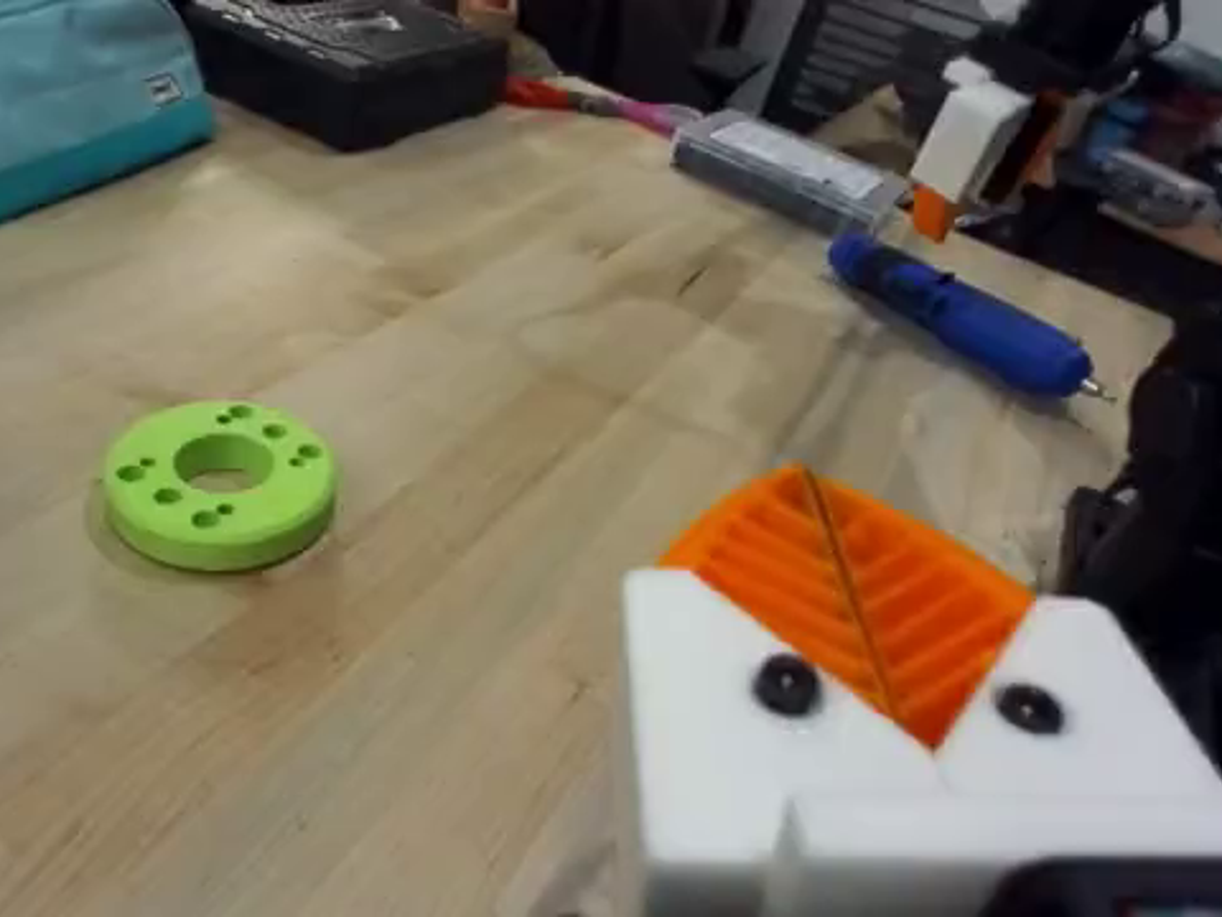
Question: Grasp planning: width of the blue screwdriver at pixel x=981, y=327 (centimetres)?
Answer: 4.2 centimetres.

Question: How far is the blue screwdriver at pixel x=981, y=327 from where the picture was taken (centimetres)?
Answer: 64.7 centimetres.

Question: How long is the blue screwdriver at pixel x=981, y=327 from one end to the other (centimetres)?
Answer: 22.5 centimetres.

